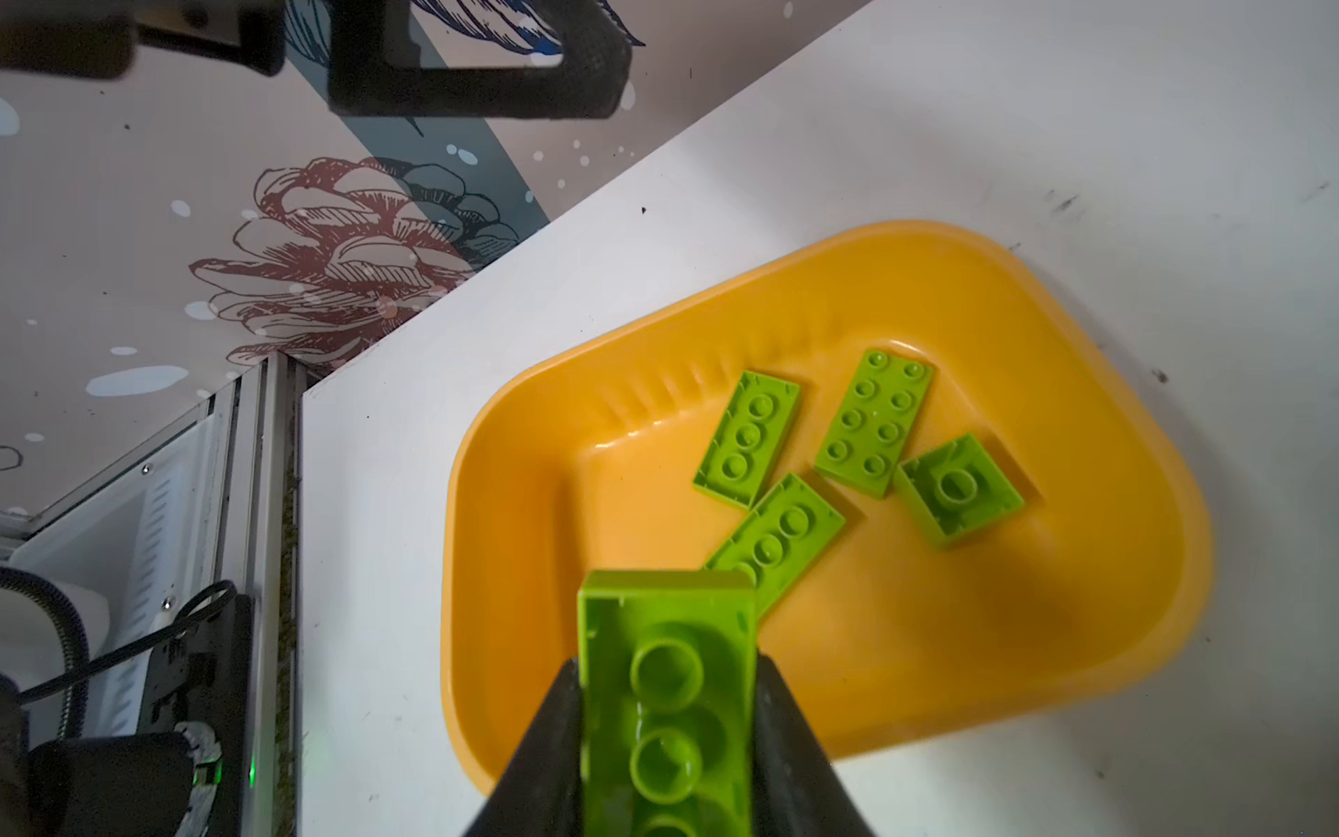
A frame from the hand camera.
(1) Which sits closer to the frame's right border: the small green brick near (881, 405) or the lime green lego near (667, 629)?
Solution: the small green brick
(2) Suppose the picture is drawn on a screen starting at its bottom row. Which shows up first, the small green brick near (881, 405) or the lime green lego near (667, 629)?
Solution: the lime green lego
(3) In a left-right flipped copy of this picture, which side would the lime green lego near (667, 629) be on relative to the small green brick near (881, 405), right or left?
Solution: right
